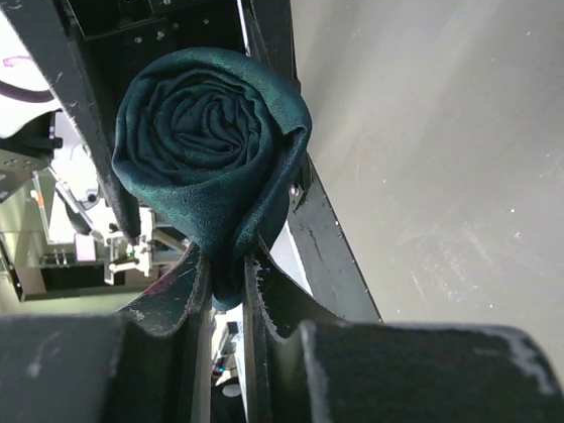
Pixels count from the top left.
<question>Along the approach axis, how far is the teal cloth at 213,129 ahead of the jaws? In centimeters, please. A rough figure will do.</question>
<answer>~2 centimeters</answer>
